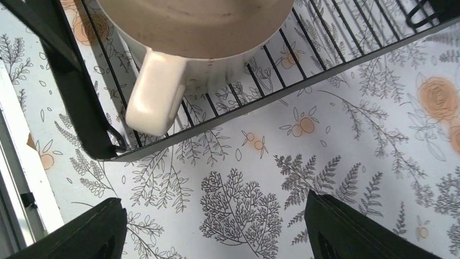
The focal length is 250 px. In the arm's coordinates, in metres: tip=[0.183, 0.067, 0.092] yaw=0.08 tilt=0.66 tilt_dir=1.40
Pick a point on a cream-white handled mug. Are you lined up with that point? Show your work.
Cream-white handled mug: pixel (201, 16)
Spot straight below the gripper: (201, 193)
Offset right in the picture: about -0.010 m
Offset up in the picture: about 0.069 m
Picture right, in the arm's axes = (cos(yaw), sin(yaw)) = (cos(0.08), sin(0.08)) = (0.997, 0.080)
Picture up, in the arm's axes = (-sin(yaw), cos(yaw)) = (-0.080, 0.997)
Move = offset right * picture right + offset up * picture up = -0.010 * (0.997, 0.080) + 0.069 * (-0.080, 0.997) = (-0.015, 0.068) m
New position = tip + move = (0.183, 0.067) + (-0.015, 0.068) = (0.168, 0.135) m
Distance to move = sqrt((-0.015)^2 + 0.068^2) = 0.070 m
Lined up (within 0.02 m)? 0.070 >= 0.02, so no
